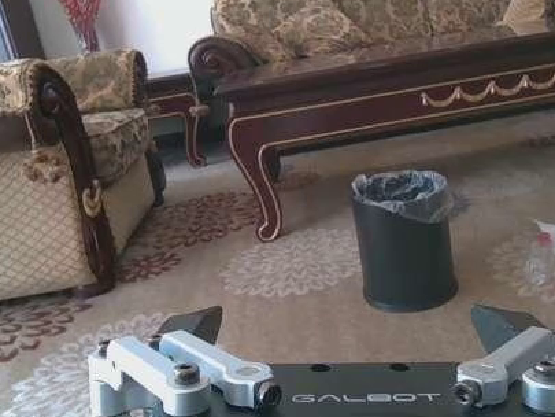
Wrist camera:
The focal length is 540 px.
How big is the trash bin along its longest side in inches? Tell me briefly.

I'd say 13.1in.

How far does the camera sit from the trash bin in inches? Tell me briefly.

About 45.0in from the camera.

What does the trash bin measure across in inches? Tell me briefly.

Probably around 7.9in.

